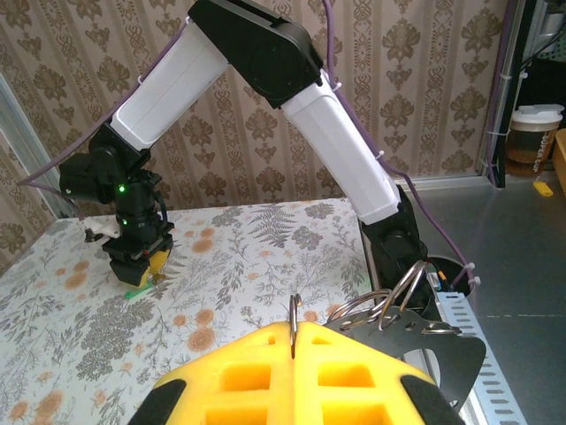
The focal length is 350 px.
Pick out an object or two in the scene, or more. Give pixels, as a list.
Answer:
- keyring [389,297]

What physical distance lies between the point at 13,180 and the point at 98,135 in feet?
1.621

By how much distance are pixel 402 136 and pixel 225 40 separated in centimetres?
50.4

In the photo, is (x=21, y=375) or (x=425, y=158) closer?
(x=21, y=375)

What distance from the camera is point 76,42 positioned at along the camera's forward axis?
2.153 feet

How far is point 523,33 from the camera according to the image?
0.579 metres

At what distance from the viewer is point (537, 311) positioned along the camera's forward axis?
46.9 cm

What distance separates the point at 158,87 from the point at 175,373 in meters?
0.380

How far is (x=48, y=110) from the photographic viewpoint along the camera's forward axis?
74.0 cm

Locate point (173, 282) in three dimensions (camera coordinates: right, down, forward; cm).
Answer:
(-19.7, 12.1, 60.4)

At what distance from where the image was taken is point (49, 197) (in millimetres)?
841

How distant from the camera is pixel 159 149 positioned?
78.0cm

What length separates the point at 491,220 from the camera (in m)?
0.634

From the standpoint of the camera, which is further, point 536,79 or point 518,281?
point 536,79

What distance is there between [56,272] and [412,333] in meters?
0.672

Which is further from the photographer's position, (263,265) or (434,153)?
(434,153)

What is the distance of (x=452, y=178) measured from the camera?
0.753 meters

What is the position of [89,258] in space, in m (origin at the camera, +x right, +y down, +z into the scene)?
(-0.393, 0.092, 0.685)
